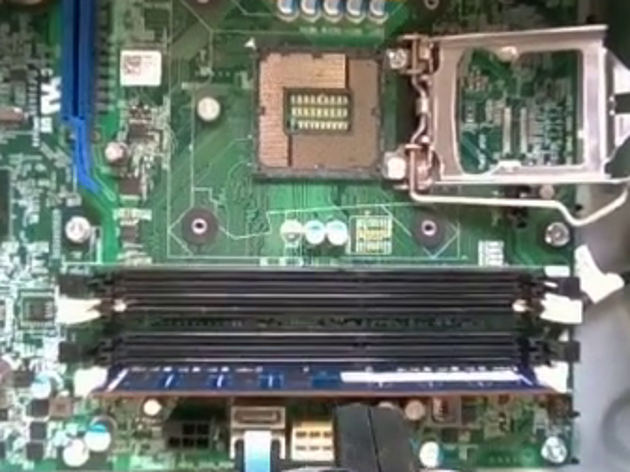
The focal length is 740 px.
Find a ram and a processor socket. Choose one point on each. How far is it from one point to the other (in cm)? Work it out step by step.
Ram: pixel (327, 379), depth ≈ 22.3 cm
Processor socket: pixel (327, 109), depth ≈ 24.1 cm
Difference in the image plane ≈ 8.4 cm
Depth difference = 24.1 - 22.3 = 1.8 cm
Total distance = √(difference in the image plane² + depth difference²) = √(8.4² + 1.8²) = 8.6 cm
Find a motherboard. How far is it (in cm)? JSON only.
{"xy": [222, 182], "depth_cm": 24.0}
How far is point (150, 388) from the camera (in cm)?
21.7
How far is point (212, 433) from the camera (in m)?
0.24
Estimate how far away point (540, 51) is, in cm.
24.5
